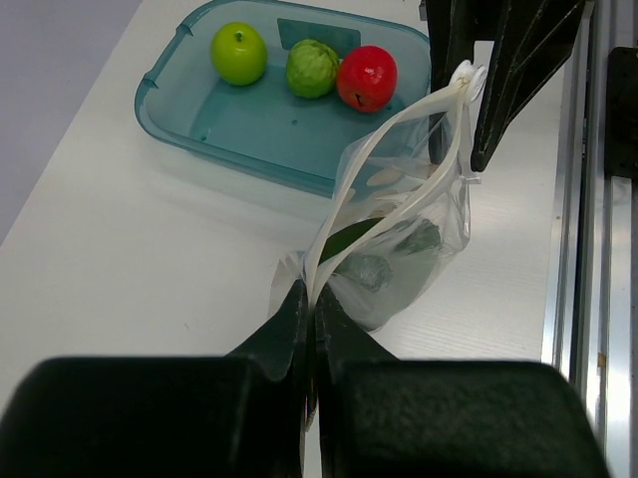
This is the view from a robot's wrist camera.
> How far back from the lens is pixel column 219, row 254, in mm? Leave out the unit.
494
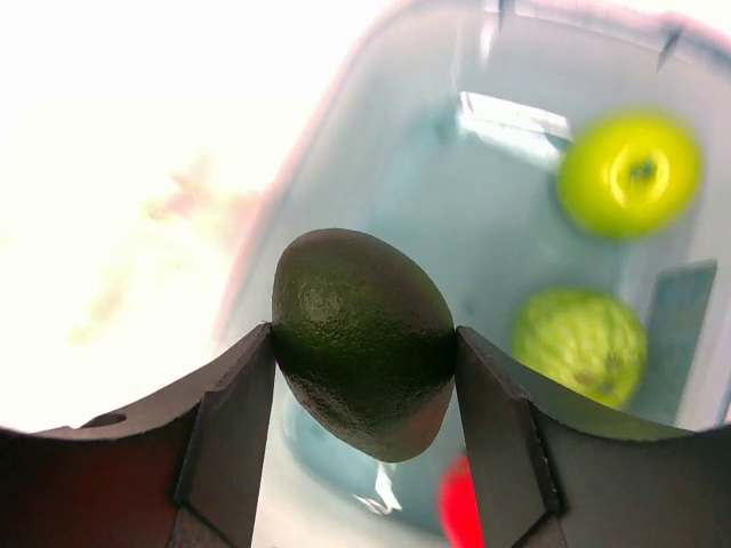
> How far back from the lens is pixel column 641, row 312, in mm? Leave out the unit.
298
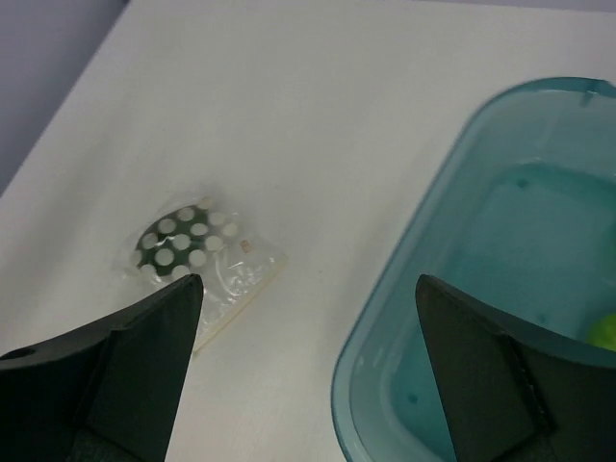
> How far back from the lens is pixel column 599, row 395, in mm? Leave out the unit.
56
